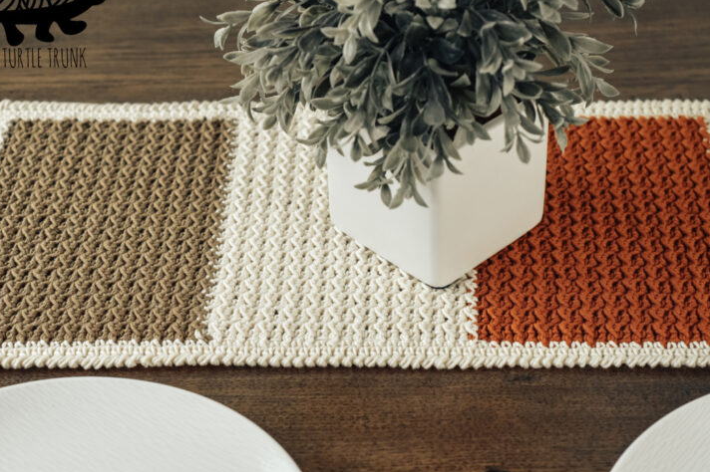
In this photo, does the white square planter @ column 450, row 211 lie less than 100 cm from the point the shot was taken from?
Yes.

